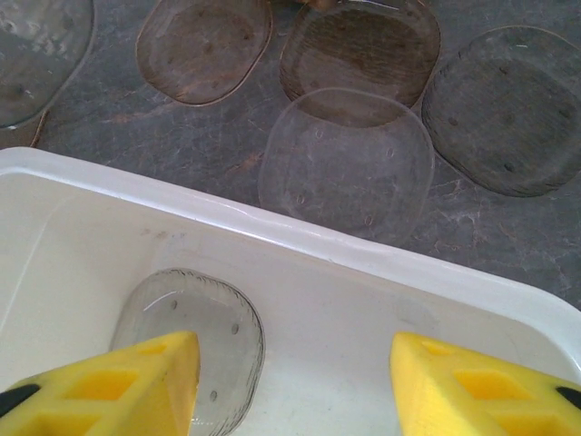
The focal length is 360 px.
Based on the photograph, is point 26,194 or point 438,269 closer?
point 438,269

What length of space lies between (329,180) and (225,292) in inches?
5.60

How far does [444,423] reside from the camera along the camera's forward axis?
6.3 centimetres

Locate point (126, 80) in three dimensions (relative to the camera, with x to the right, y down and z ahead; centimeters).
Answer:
(-19.1, -15.4, 40.2)

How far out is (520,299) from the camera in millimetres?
132

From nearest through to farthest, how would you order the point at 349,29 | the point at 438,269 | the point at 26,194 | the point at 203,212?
the point at 438,269, the point at 203,212, the point at 26,194, the point at 349,29

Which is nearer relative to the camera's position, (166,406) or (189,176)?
(166,406)

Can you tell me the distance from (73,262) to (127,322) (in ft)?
0.296

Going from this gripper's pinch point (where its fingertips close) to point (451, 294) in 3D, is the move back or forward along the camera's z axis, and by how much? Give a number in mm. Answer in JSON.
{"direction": "forward", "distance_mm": 44}

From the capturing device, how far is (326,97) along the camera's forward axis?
1.149 feet

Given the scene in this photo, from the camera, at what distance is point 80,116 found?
1.336 ft

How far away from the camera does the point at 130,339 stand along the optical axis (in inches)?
12.95

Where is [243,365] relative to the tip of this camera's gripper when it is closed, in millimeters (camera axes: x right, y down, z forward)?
(-46, 100, 224)

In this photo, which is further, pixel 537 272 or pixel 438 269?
pixel 537 272

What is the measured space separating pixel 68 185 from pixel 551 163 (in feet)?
1.179

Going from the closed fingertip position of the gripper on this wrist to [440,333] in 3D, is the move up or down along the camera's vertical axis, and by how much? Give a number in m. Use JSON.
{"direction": "down", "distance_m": 0.065}

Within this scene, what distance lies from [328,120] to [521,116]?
0.564 ft

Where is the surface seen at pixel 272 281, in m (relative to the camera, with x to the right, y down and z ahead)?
(-0.020, 0.061, 0.331)

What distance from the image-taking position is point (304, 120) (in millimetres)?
351

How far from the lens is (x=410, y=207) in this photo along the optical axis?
1.045ft

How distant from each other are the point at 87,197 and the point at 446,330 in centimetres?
28.3

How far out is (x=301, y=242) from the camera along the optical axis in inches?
5.99

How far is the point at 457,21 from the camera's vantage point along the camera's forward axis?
33.6 cm

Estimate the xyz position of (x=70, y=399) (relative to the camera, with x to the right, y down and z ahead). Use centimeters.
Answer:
(-3.9, 3.2, 6.1)

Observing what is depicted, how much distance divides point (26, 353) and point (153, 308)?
102mm

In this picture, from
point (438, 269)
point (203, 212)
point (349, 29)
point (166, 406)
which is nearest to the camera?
point (166, 406)

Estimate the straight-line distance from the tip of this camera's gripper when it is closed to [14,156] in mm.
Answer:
194
